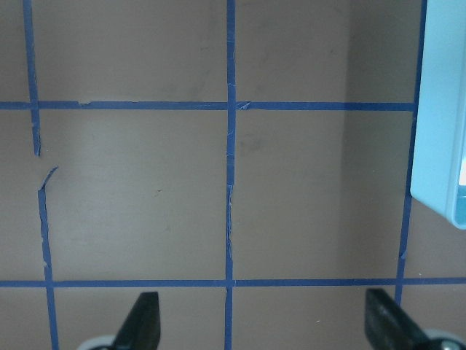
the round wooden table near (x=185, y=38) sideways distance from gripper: Not in this picture.
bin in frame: True.
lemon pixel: Not in this picture.
